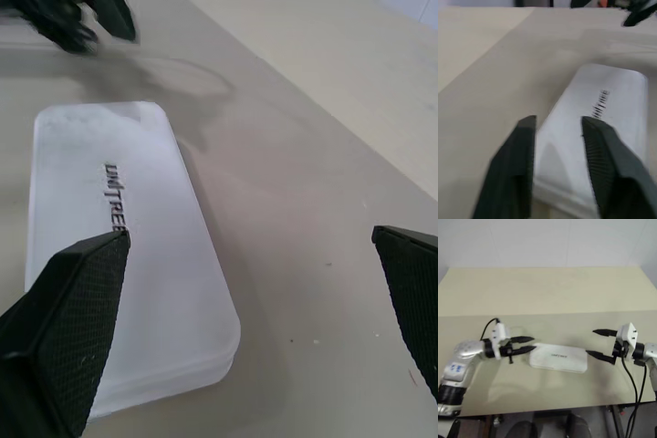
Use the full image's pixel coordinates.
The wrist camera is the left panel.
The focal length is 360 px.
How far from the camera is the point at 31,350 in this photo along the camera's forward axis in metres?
0.055

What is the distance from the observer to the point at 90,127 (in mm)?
236

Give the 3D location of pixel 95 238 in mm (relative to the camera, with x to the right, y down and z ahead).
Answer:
(-31, 5, 91)

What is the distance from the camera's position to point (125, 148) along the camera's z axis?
226 mm

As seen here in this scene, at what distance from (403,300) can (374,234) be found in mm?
24

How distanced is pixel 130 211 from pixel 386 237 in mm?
132

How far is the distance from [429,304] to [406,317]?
0.011 metres

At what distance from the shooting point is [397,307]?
0.294 ft

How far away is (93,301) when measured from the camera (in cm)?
7.4

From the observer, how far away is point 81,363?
6.8 cm

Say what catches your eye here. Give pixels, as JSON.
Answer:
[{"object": "case", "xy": [155, 283]}]

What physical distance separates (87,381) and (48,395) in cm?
1.3

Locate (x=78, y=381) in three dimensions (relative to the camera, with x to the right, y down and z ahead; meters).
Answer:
(-0.026, 0.030, 0.067)

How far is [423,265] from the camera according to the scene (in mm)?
78

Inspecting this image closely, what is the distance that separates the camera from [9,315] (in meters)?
0.061
